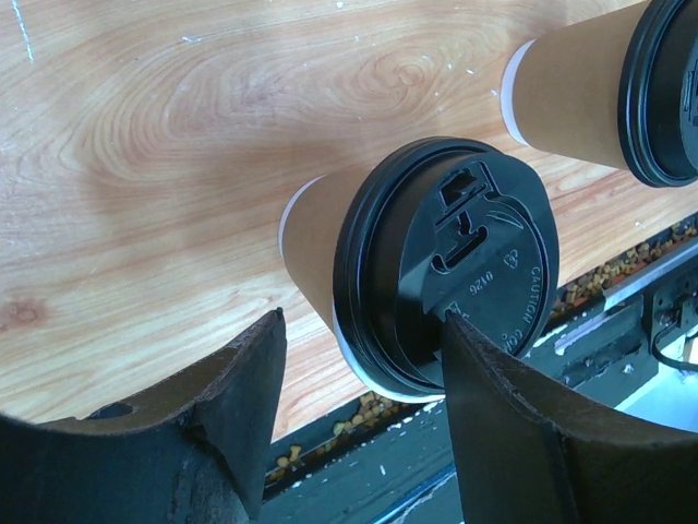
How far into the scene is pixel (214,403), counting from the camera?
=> Maybe 3.1 in.
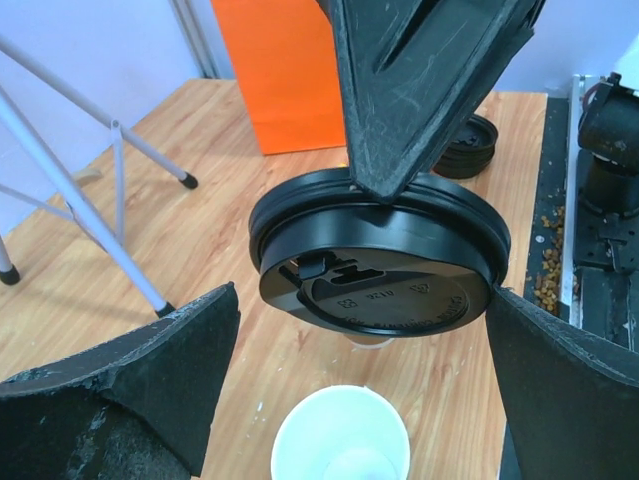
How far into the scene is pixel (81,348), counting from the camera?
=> Maybe 19.4 in.
